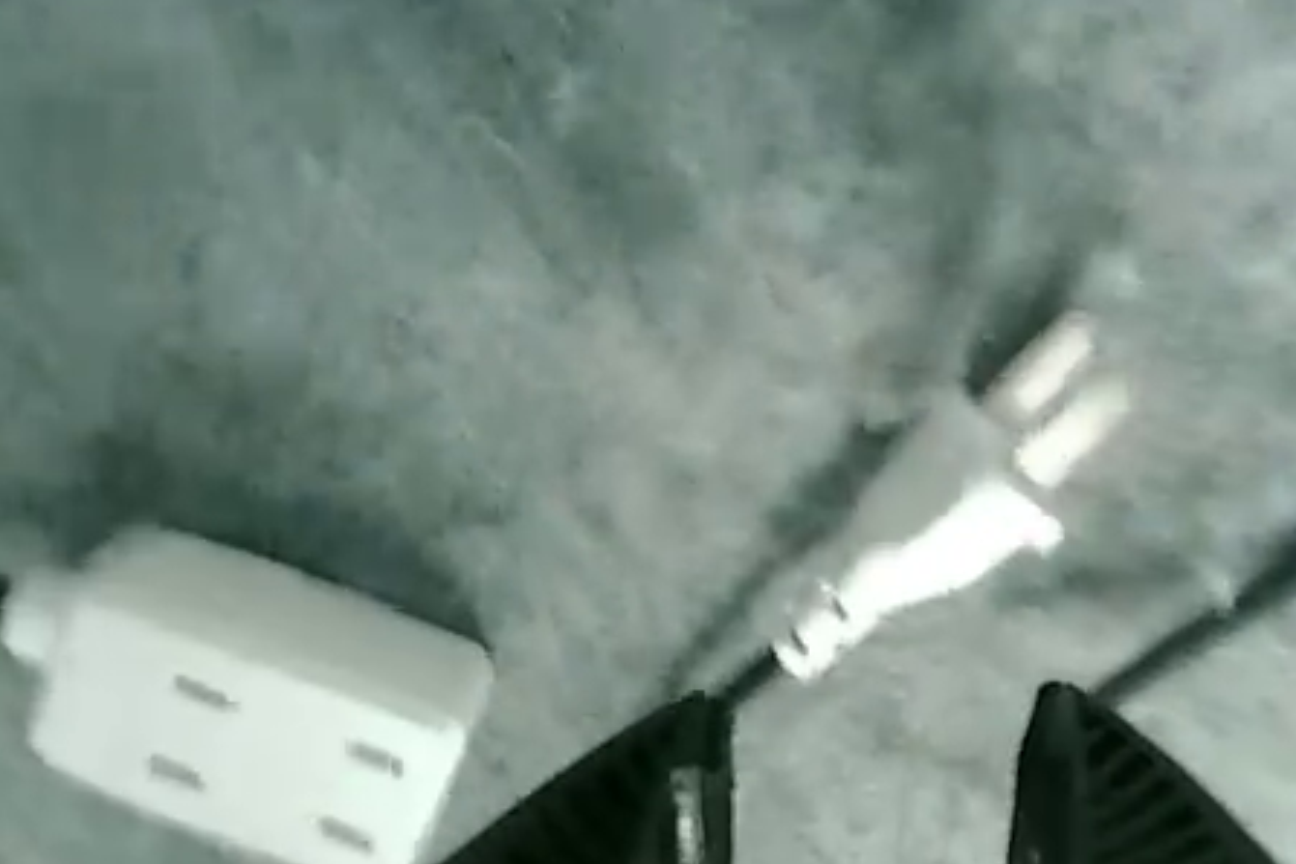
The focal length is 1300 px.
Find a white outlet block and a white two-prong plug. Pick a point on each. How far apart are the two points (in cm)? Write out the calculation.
White outlet block: at (244, 708), depth ≈ 15.7 cm
White two-prong plug: at (952, 523), depth ≈ 16.5 cm
Difference across the image ≈ 8.8 cm
Depth difference = 16.5 - 15.7 = 0.8 cm
Total distance = √(difference across the image² + depth difference²) = √(8.8² + 0.8²) = 8.8 cm
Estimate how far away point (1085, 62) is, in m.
0.14
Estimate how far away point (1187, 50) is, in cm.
14.5
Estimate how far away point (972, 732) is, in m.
0.18
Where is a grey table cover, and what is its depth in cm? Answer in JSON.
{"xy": [465, 123], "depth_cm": 14.6}
